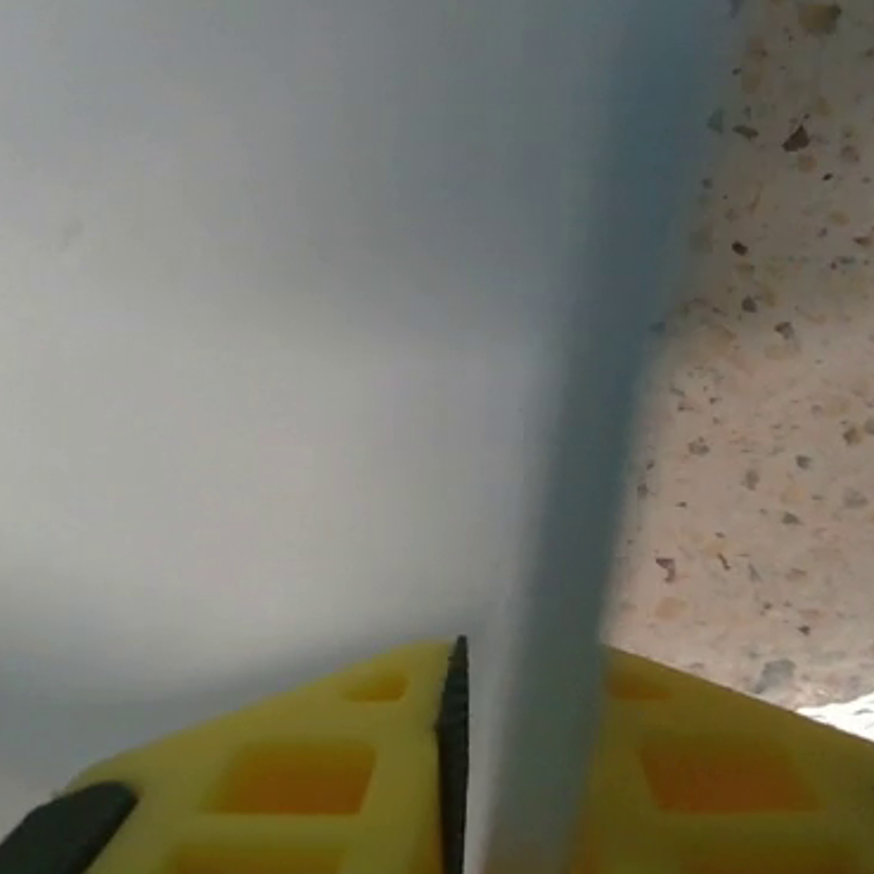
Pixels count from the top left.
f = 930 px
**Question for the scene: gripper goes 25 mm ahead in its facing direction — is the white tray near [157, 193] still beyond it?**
Yes.

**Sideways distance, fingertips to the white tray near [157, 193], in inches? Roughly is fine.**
left: 2

